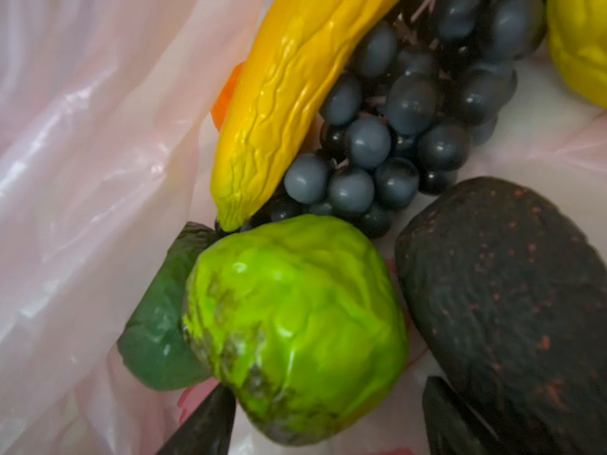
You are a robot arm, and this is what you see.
The distance between the lens and the surface at x=538, y=198 is 7.3 centimeters.
The distance between the lens and the surface at x=335, y=3 is 8.3 centimeters.
The distance between the lens and the surface at x=285, y=152 is 10.3 centimeters.
The distance between the lens and the surface at x=210, y=292 is 8.5 centimeters.
The distance between the lens and the surface at x=478, y=114 is 9.4 centimeters.
